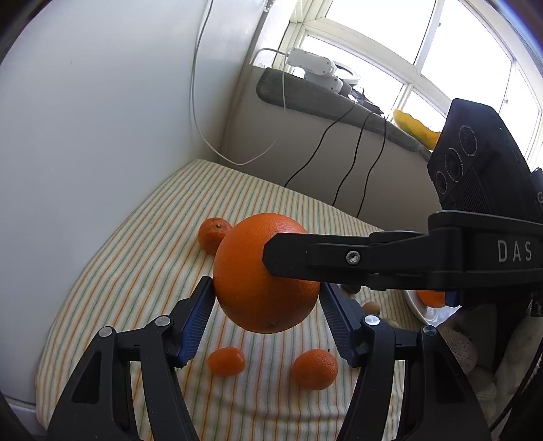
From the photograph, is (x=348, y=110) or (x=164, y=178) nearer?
(x=164, y=178)

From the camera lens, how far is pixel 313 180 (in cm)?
49.2

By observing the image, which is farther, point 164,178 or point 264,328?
point 164,178

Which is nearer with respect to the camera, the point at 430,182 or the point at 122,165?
the point at 122,165

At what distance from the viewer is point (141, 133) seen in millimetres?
178

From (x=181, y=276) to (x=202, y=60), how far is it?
27.8 cm

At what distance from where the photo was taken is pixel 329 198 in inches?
20.24

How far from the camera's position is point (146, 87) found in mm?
145

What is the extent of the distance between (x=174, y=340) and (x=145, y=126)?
0.212 metres

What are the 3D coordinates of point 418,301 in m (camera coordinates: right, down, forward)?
(0.235, 0.118, 0.245)

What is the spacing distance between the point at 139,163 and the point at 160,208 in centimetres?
6.4

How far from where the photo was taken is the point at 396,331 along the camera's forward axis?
0.065 m

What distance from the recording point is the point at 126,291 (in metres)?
0.149

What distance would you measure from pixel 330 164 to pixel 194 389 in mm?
482

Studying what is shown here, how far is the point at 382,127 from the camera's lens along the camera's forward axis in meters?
0.392

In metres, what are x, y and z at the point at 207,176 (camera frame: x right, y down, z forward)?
(-0.096, -0.078, 0.316)

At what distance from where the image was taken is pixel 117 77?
0.103 meters

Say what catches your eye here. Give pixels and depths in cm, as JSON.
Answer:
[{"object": "kumquat", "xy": [226, 361], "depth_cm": 12.5}, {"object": "striped cloth", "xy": [143, 271], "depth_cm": 17.0}]
